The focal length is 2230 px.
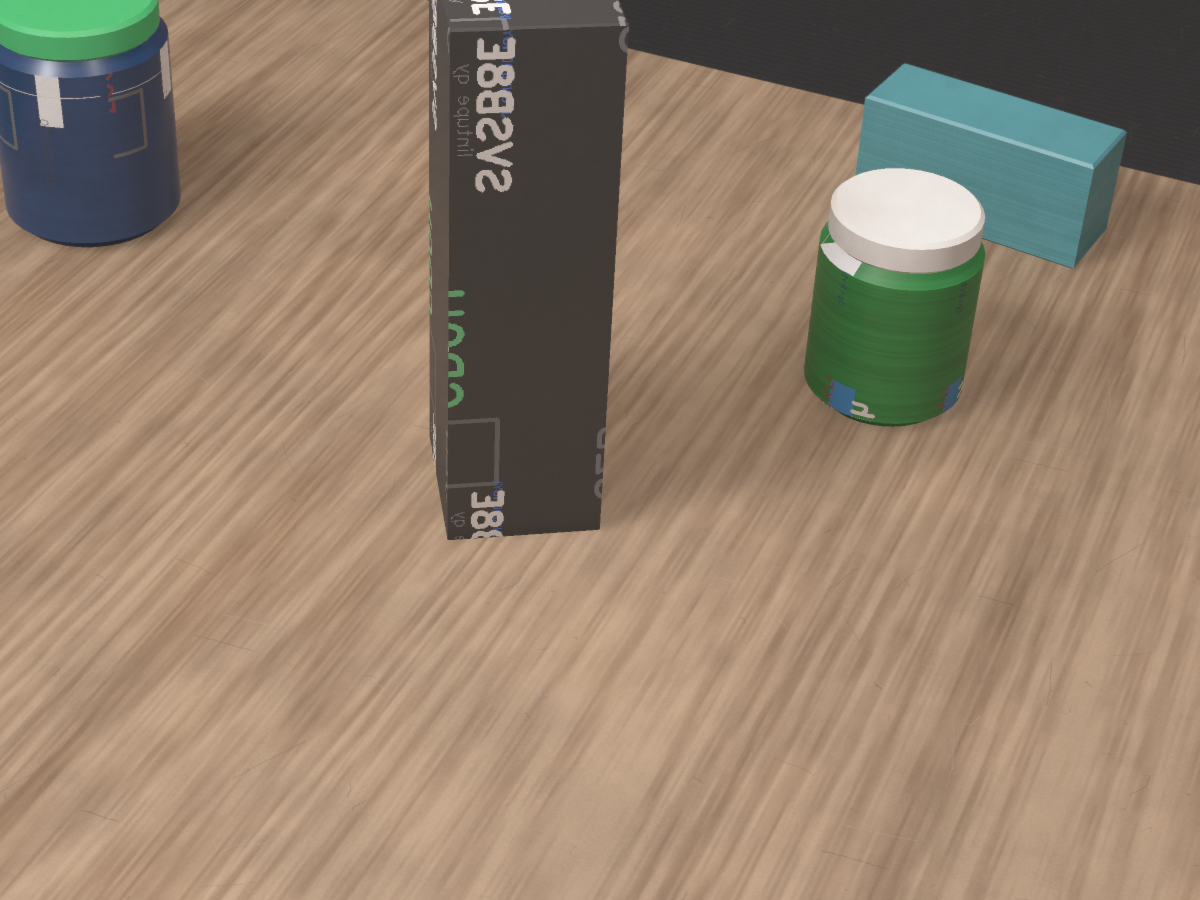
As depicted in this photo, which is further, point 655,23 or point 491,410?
point 655,23

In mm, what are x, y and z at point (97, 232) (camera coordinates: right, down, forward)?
(-235, -102, 1044)

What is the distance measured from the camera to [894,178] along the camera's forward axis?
0.953 meters

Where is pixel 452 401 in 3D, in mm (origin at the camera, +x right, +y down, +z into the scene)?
(-56, -19, 852)

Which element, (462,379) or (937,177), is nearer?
(462,379)

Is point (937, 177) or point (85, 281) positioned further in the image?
point (85, 281)

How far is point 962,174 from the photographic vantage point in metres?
1.083

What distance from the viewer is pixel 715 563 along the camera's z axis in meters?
0.890

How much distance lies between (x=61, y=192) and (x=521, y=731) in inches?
15.04

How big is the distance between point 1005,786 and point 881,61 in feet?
6.427

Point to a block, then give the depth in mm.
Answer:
[999,158], 1068 mm

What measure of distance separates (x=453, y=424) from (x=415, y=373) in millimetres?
131

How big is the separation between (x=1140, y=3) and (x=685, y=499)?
2087mm

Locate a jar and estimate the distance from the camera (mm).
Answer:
(895, 297), 922 mm

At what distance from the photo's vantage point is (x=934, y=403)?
37.82 inches

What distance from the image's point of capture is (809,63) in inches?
104.18

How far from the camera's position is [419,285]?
104.2 centimetres

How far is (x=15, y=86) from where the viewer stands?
1004 mm

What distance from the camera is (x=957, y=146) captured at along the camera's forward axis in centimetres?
107.7
